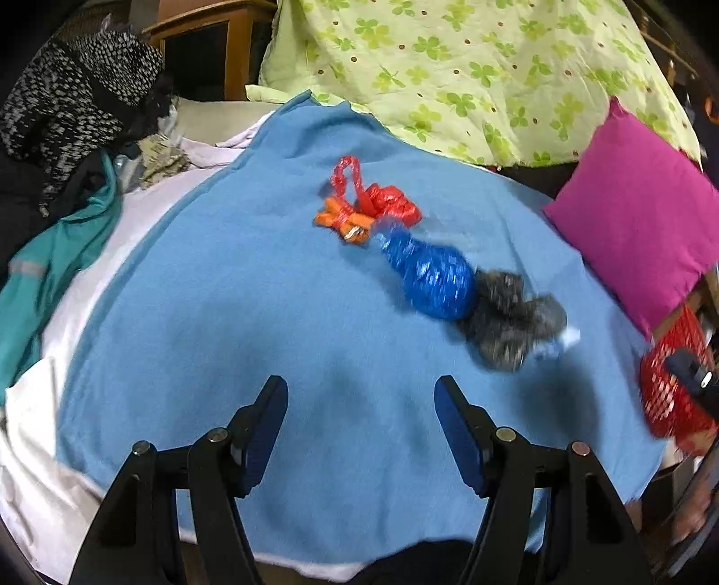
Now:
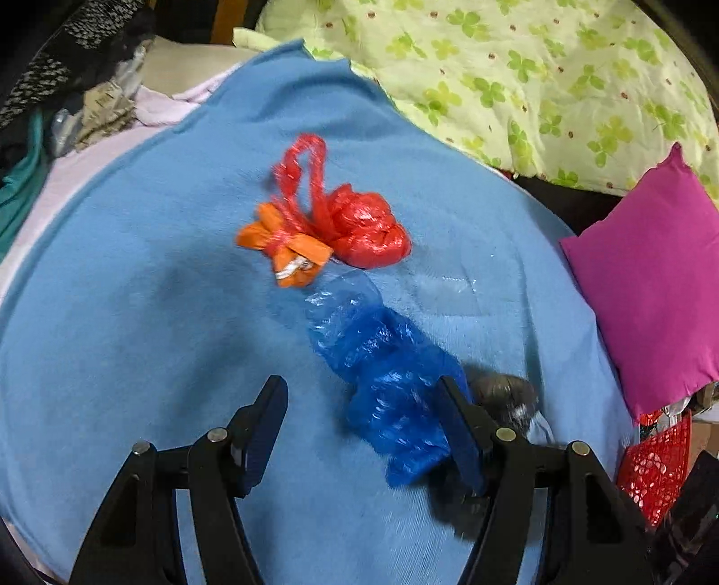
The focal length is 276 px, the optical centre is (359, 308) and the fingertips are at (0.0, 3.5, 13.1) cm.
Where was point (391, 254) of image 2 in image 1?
[410, 217]
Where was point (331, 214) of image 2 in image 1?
[370, 199]
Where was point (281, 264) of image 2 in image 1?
[346, 231]
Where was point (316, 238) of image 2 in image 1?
[364, 214]
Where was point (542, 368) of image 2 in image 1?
[532, 280]
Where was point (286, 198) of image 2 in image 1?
[340, 196]
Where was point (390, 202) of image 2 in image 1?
[403, 191]
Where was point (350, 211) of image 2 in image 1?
[381, 197]
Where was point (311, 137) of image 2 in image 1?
[350, 157]
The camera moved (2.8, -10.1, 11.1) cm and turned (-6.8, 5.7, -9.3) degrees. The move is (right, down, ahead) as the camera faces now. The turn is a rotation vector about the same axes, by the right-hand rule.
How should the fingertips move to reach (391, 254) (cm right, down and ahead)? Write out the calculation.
Match in image 1: (410, 217)
Lens distortion: too large to triangulate
Depth by eye ≈ 20.8 cm
Right of the camera ≈ 2.5 cm
Down from the camera ≈ -4.2 cm
From the fingertips = (right, down, depth) − fingertips = (2.5, -4.2, 20.8) − (0.0, 3.5, 13.1) = (2.5, -7.7, 7.7) cm
Between the fingers? no
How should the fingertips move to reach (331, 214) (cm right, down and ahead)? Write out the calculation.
Match in image 1: (370, 199)
Lens distortion: too large to triangulate
Depth by eye ≈ 20.1 cm
Right of the camera ≈ -2.1 cm
Down from the camera ≈ -7.2 cm
From the fingertips = (right, down, depth) − fingertips = (-2.1, -7.2, 20.1) − (0.0, 3.5, 13.1) = (-2.1, -10.7, 7.0) cm
Between the fingers? no
